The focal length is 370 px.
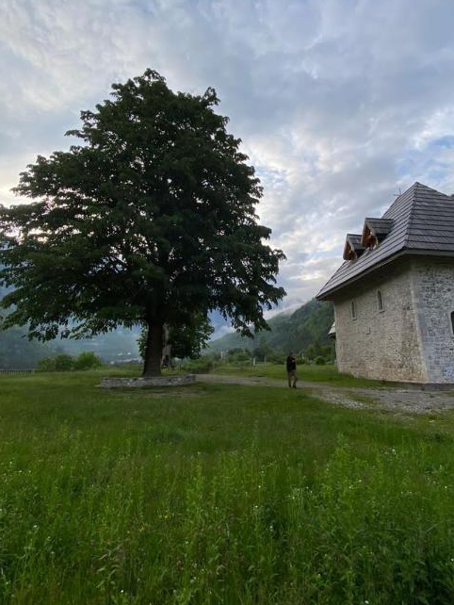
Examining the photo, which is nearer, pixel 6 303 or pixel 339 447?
pixel 339 447

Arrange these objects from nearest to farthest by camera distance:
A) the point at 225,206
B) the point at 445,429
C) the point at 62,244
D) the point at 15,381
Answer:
the point at 445,429
the point at 62,244
the point at 225,206
the point at 15,381

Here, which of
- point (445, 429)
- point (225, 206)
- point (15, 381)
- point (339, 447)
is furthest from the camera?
point (15, 381)

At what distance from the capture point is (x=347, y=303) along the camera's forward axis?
1126 inches

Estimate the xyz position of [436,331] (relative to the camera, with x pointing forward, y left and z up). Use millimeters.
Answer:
(19014, -10906, -1399)

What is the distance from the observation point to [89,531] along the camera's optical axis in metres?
3.33

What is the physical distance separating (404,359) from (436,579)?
20.1 metres

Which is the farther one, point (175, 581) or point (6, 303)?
point (6, 303)

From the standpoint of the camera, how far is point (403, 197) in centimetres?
2615

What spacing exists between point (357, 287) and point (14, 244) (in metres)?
21.1

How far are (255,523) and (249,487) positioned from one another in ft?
2.98

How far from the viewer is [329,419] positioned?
915 cm

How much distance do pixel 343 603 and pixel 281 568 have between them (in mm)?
741

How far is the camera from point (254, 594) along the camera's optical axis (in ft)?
8.78

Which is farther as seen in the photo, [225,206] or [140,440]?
[225,206]

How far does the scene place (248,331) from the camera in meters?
20.6

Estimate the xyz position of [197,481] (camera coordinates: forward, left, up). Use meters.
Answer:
(3.75, 0.27, -1.67)

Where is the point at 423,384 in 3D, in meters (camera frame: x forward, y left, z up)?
(18.71, -9.91, -3.99)

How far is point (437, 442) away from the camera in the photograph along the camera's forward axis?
7.00m

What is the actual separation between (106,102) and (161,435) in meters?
19.3

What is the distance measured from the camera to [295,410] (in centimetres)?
1094

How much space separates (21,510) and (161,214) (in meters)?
16.5

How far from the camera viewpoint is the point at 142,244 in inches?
732
